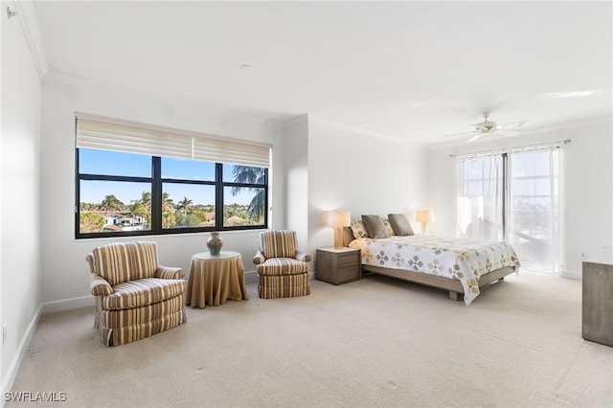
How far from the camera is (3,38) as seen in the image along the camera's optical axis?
6.24 ft

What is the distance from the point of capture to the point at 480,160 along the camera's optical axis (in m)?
6.20

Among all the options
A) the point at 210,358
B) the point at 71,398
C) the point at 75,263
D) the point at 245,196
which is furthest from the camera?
the point at 245,196

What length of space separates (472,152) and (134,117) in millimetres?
6101

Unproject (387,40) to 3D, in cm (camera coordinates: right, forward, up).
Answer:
(69, 262, 140)

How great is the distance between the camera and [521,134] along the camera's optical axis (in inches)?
220

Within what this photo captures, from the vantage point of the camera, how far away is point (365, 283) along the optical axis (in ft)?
15.8

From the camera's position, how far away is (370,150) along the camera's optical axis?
235 inches

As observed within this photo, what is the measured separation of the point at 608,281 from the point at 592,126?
358cm

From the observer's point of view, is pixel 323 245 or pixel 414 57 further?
pixel 323 245

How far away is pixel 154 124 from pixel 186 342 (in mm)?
2813

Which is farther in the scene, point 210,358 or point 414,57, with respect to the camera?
point 414,57

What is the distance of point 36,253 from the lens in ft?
10.2

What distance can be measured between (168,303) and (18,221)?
4.37 ft

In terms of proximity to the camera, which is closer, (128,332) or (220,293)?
(128,332)

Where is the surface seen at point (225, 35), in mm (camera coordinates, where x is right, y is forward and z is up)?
(-679, 2570, 1409)

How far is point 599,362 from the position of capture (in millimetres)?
2330

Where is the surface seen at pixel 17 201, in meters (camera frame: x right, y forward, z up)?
(-2.17, 2.31, 0.02)

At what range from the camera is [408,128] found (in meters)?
5.60

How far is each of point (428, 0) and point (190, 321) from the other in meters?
3.45

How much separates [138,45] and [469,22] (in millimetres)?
2778

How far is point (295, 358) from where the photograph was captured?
238cm

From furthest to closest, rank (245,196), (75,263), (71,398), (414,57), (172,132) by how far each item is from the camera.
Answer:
(245,196), (172,132), (75,263), (414,57), (71,398)
